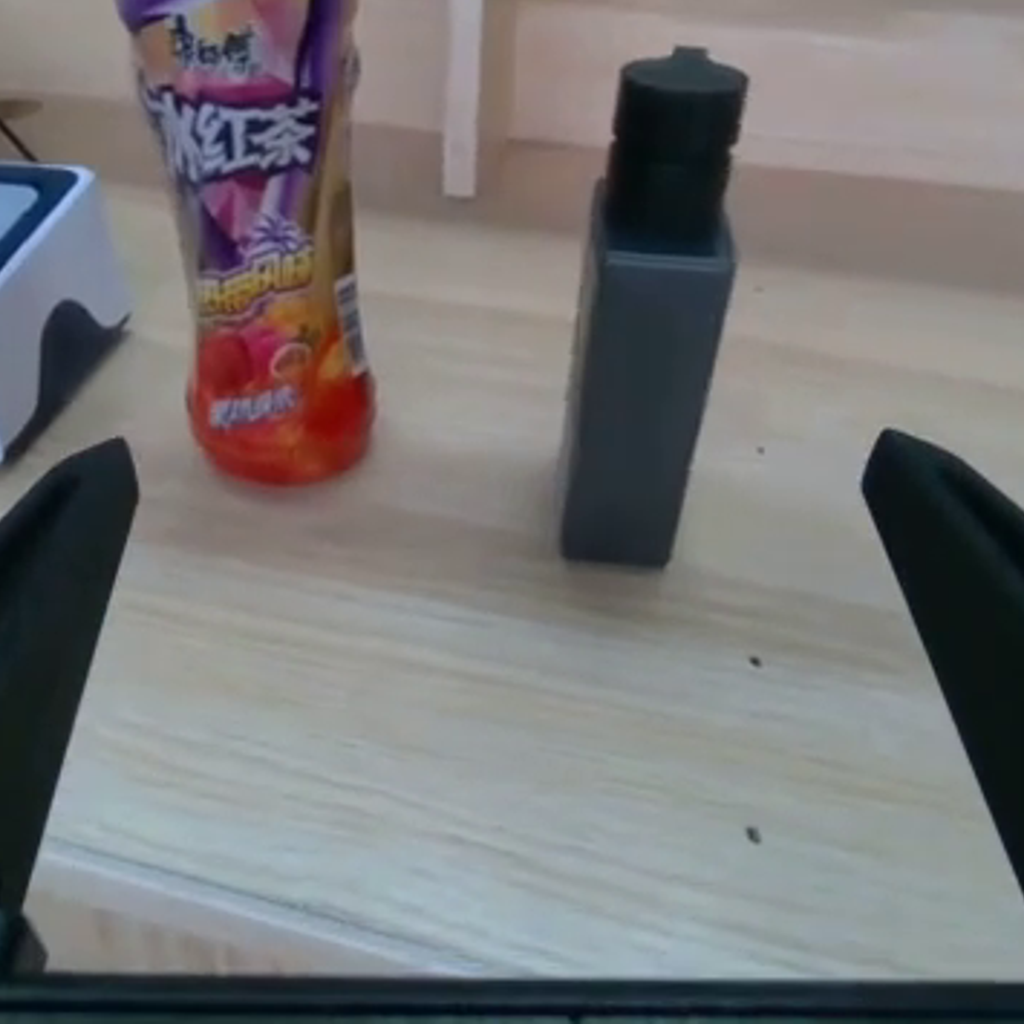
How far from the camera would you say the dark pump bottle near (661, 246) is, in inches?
9.1
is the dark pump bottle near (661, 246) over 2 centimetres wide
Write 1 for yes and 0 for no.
1
